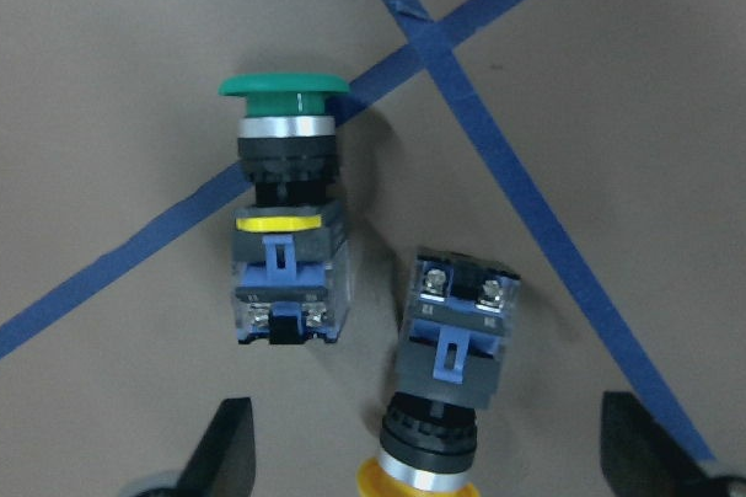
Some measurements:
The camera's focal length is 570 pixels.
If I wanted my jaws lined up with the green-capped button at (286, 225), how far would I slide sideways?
Should be 1.5in left.

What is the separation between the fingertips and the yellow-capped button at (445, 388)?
Around 0.4in to the yellow-capped button at (445, 388).

